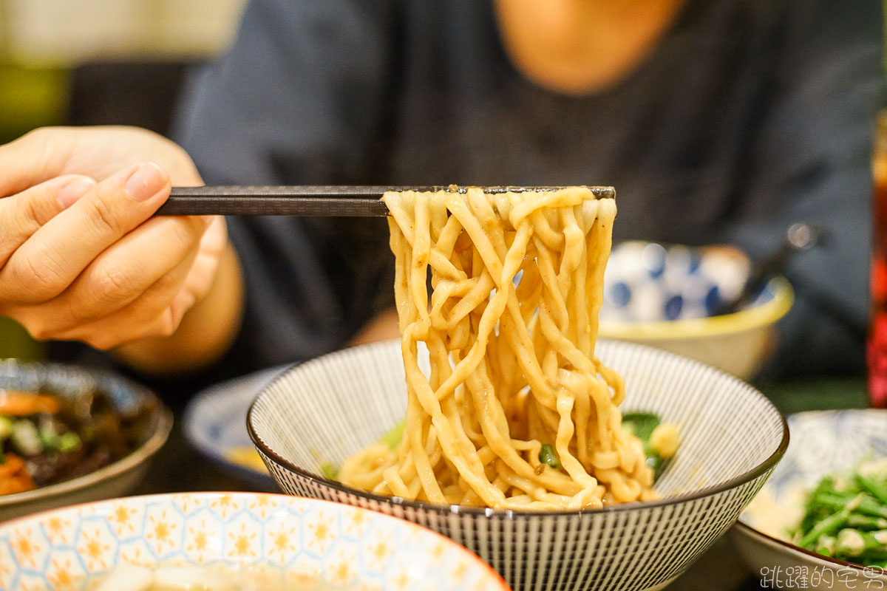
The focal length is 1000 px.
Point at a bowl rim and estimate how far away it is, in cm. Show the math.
Location: (517, 512)
Opposite edges: (264, 454), (783, 454)
Size in pixels = 783 - 264 = 519 px
True size ≈ 14.9 cm
Depth = focal length * true size / size in pixels = 1000 * 14.9 / 519 = 28.7 cm
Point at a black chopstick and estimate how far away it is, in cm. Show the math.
Location: (301, 199)
Opposite edges: (155, 213), (613, 192)
Size in pixels = sqrt((613 - 155)^2 + (213 - 192)^2) = 458 px
True size ≈ 15.1 cm
Depth = focal length * true size / size in pixels = 1000 * 15.1 / 458 = 33.0 cm
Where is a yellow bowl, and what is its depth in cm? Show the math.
Location: (714, 334)
Opposite edges: (600, 336), (775, 327)
Size in pixels = sqrt((775 - 600)^2 + (336 - 327)^2) = 175 px
True size ≈ 8.6 cm
Depth = focal length * true size / size in pixels = 1000 * 8.6 / 175 = 49.1 cm
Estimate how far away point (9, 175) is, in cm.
35.3
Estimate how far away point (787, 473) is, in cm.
40.4
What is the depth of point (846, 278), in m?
0.679
